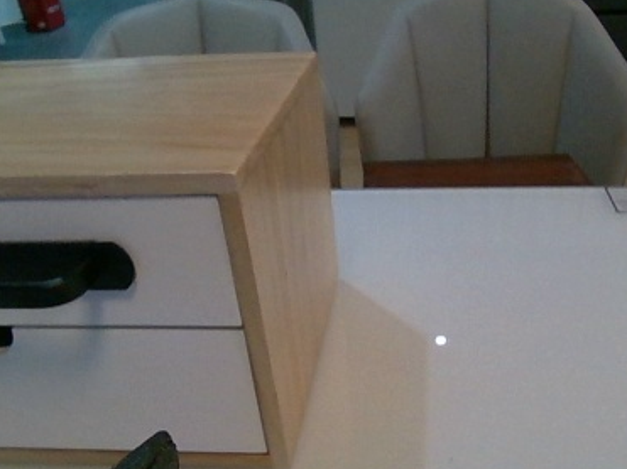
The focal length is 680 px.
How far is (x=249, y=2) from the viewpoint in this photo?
1.264 meters

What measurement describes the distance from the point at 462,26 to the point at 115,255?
3.116 ft

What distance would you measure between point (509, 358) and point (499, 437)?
9.5 cm

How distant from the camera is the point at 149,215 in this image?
361mm

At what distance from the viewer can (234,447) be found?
0.433 meters

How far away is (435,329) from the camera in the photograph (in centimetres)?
58.5

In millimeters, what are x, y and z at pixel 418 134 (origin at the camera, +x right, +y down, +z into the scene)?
(184, -174, 1189)

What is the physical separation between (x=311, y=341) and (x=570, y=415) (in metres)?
0.205

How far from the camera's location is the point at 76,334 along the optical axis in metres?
0.402

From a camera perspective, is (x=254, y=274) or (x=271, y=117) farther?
(x=271, y=117)

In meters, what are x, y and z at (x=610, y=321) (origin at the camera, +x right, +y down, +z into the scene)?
(0.268, 0.077, 0.575)

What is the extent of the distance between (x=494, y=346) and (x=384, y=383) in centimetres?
10.6

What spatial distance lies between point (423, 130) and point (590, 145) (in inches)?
11.30

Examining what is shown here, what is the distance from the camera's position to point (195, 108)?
1.463 ft

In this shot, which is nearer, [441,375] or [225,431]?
[225,431]

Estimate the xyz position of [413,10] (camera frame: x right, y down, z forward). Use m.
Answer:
(0.172, -0.379, 1.180)

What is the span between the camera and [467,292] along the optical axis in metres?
0.634

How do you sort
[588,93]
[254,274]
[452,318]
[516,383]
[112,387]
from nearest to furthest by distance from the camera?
[254,274] < [112,387] < [516,383] < [452,318] < [588,93]

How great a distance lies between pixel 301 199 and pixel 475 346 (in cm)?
20.1

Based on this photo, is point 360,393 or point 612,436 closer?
point 612,436

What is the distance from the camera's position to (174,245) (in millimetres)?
365

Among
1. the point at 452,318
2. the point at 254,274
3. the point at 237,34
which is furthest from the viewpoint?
the point at 237,34

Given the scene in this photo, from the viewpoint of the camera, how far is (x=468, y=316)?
1.965 feet
